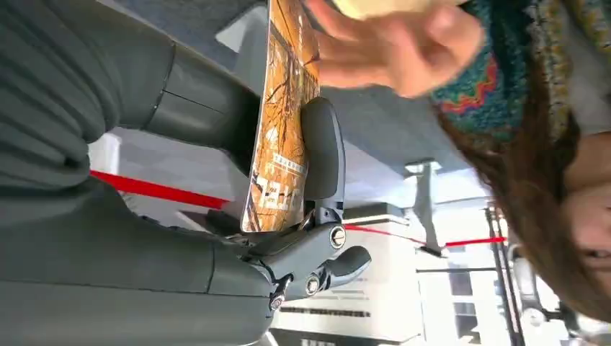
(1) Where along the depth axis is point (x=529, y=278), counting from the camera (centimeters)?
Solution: 150.9 centimeters
